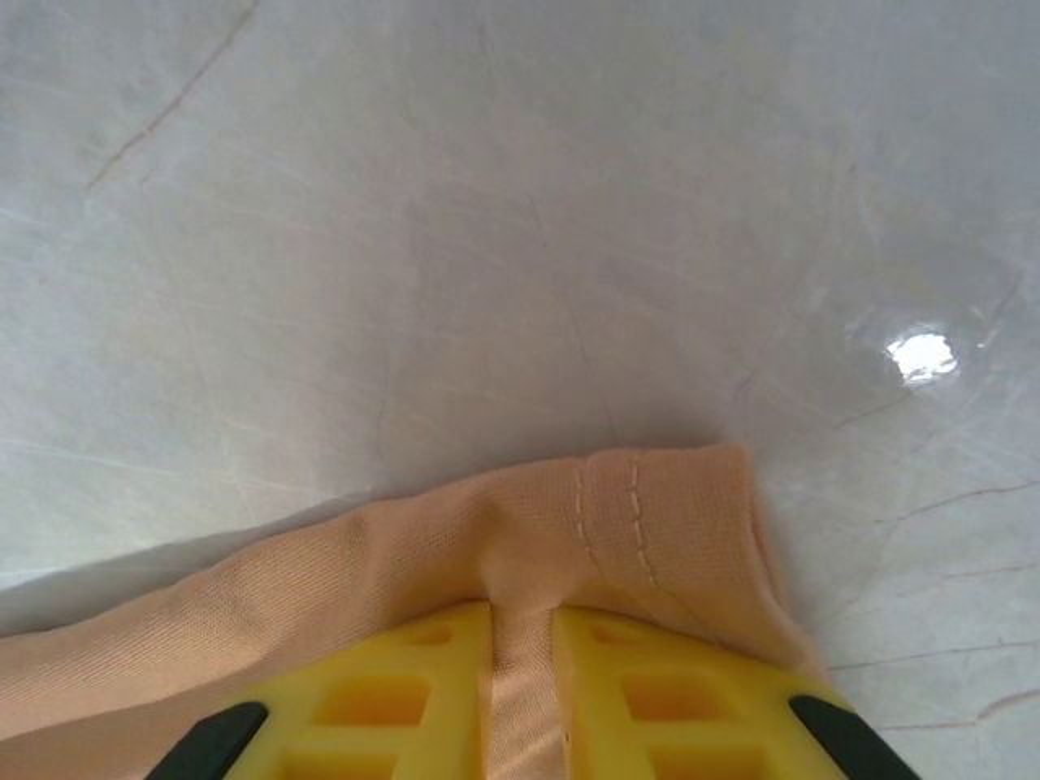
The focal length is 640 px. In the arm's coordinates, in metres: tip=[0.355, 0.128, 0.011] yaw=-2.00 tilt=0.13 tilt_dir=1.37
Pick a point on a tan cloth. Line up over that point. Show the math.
Tan cloth: at (652, 535)
Where the gripper would land: (522, 632)
Offset right in the image ≈ 0.016 m
Offset up in the image ≈ 0.026 m
Image right, in the arm's axes = (cos(yaw), sin(yaw)) = (cos(-2.00), sin(-2.00)) = (-0.416, -0.909)
Image up, in the arm's axes = (-sin(yaw), cos(yaw)) = (0.909, -0.416)
Move = offset right · image right + offset up · image up = 0.016 · (-0.416, -0.909) + 0.026 · (0.909, -0.416) = (0.017, -0.025) m
New position = tip + move = (0.355, 0.128) + (0.017, -0.025) = (0.372, 0.103) m
Length of the move = √(0.017² + (-0.025)²) = 0.030 m
Lined up before moving (within 0.02 m)? 0.030 ≥ 0.02, so no
